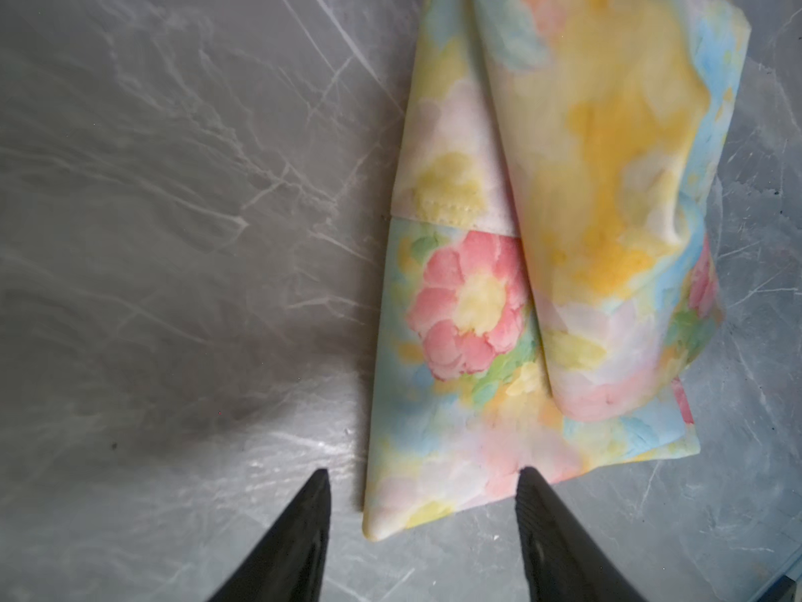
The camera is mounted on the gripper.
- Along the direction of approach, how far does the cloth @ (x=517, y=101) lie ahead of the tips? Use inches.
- 1.8 in in the pointing direction.
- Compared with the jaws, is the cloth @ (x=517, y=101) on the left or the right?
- For the cloth @ (x=517, y=101), it's right.
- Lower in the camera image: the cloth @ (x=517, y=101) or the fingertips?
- In the camera image, the fingertips appear lower than the cloth @ (x=517, y=101).
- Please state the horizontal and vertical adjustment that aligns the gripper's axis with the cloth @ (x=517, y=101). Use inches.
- Move the gripper 1.0 in to the right and 3.6 in up.
